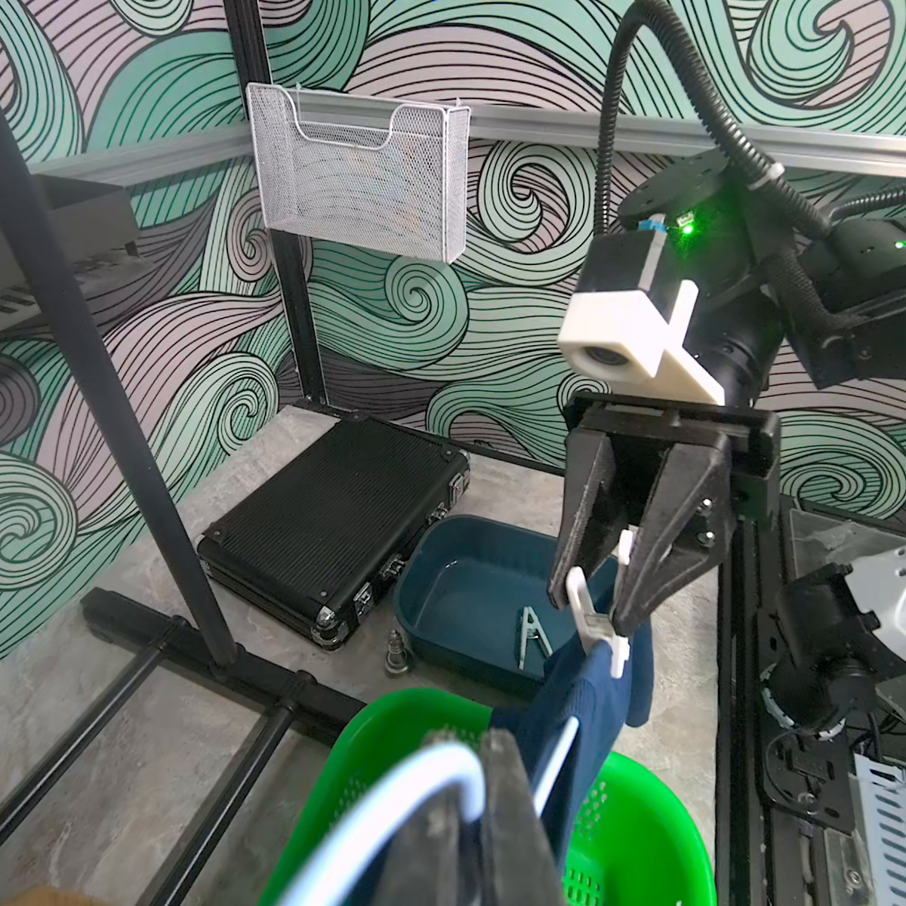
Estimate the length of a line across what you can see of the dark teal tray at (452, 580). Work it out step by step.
Actual size ≈ 16.9 cm
Edge pixels: (461, 673), (516, 526)
Size in pixels = √((516 − 461)² + (673 − 526)²) = 157 px
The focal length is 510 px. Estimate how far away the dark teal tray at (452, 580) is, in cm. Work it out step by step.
Depth = focal length × actual size / size in pixels = 510 × 16.9 / 157 = 54.9 cm
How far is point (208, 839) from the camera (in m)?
0.41
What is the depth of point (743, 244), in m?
0.25
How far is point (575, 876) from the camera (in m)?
0.40
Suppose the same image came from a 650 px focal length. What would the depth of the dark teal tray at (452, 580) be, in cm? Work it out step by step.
Depth = focal length × actual size / size in pixels = 650 × 16.9 / 157 = 70.0 cm
